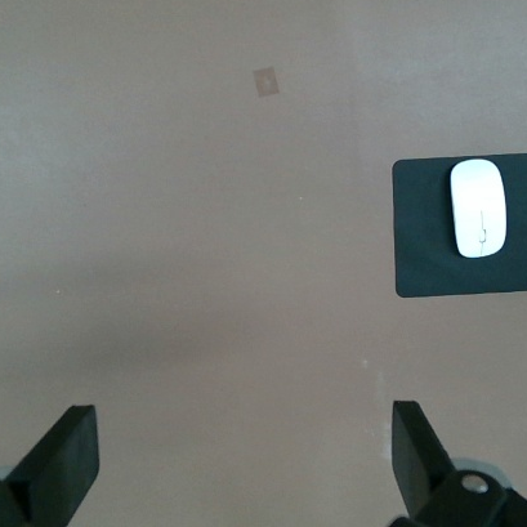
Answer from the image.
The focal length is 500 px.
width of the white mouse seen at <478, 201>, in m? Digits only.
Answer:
0.060
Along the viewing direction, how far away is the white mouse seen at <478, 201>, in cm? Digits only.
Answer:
56.2
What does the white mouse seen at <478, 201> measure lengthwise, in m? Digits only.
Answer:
0.110
